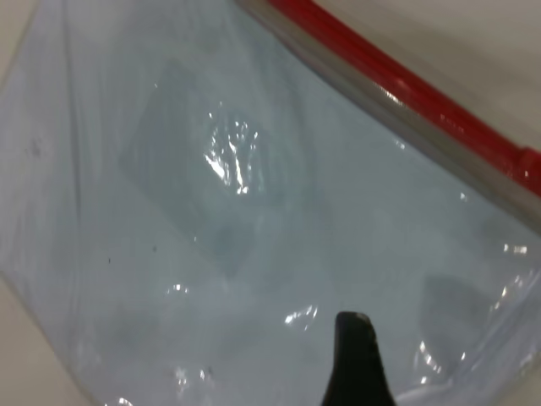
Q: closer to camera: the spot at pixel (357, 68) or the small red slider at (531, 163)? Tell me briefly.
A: Going with the small red slider at (531, 163).
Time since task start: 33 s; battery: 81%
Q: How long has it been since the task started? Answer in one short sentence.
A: It has been 33 seconds since the task started.
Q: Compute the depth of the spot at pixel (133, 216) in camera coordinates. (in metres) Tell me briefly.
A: Somewhere near 0.279 m.
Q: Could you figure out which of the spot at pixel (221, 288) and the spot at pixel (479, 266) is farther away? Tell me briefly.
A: The more distant is the spot at pixel (221, 288).
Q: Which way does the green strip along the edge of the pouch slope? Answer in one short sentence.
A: The strip is red, not green, and it slopes down towards the right.
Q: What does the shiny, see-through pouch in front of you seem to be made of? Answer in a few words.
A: Thin clear plastic
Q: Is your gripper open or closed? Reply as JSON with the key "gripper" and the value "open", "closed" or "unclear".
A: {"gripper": "unclear"}
